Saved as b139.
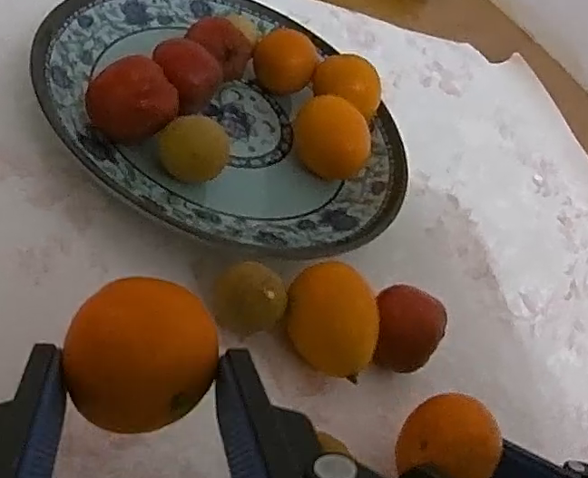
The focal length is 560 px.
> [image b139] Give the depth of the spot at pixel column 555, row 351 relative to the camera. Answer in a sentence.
The range from the camera to the spot at pixel column 555, row 351 is 26.8 cm.
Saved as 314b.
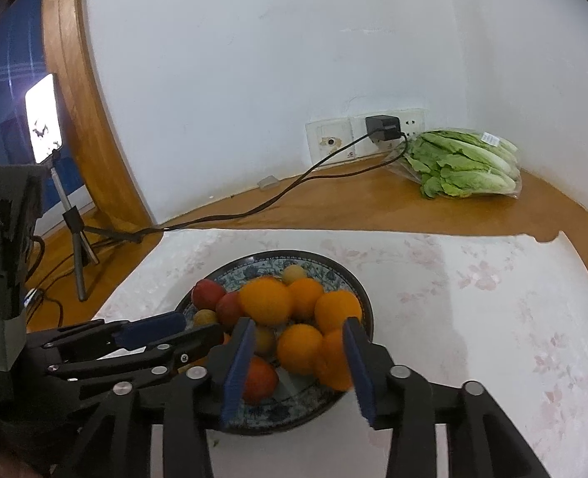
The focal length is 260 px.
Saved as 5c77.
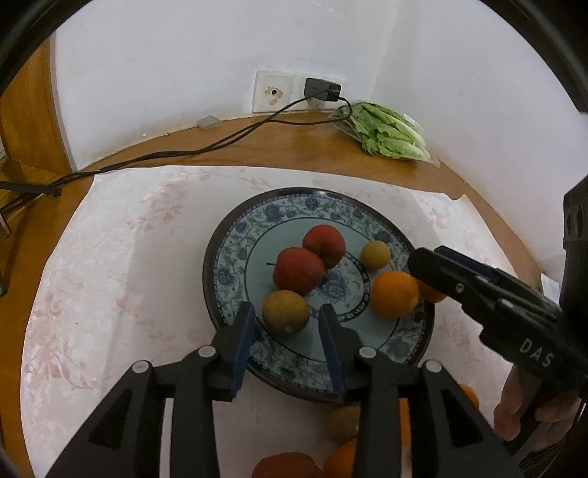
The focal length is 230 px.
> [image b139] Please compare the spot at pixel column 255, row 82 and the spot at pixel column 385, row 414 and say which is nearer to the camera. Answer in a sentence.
Weighing the spot at pixel column 255, row 82 against the spot at pixel column 385, row 414 for camera distance, the nearer is the spot at pixel column 385, row 414.
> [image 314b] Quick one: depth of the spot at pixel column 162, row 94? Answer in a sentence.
From the lens, the spot at pixel column 162, row 94 is about 34.4 cm away.
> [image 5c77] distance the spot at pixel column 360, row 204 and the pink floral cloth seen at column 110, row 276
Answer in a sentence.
The distance separating the spot at pixel column 360, row 204 and the pink floral cloth seen at column 110, row 276 is roughly 22.3 cm.
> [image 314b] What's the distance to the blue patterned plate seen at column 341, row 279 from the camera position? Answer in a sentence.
The range from the camera to the blue patterned plate seen at column 341, row 279 is 21.4 cm.
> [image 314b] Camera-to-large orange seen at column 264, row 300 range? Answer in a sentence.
Measured from the camera, the large orange seen at column 264, row 300 is 16.9 cm away.
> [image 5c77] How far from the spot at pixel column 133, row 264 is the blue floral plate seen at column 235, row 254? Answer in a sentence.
The distance separating the blue floral plate seen at column 235, row 254 and the spot at pixel column 133, row 264 is roughly 8.0 cm.
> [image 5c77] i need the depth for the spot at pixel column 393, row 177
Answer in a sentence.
The distance from the camera to the spot at pixel column 393, row 177 is 31.6 cm.
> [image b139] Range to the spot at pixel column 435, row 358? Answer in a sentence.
The distance between the camera and the spot at pixel column 435, row 358 comes out to 22.3 cm.
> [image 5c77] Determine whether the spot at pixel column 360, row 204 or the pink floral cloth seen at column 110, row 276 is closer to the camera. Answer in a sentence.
When the spot at pixel column 360, row 204 and the pink floral cloth seen at column 110, row 276 are compared by distance to the camera, the closer is the pink floral cloth seen at column 110, row 276.
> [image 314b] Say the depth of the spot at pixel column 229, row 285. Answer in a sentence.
The range from the camera to the spot at pixel column 229, row 285 is 24.7 cm.
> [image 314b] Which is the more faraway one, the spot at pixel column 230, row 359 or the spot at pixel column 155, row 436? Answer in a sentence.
Between the spot at pixel column 155, row 436 and the spot at pixel column 230, row 359, the one that lies farther from the camera is the spot at pixel column 155, row 436.
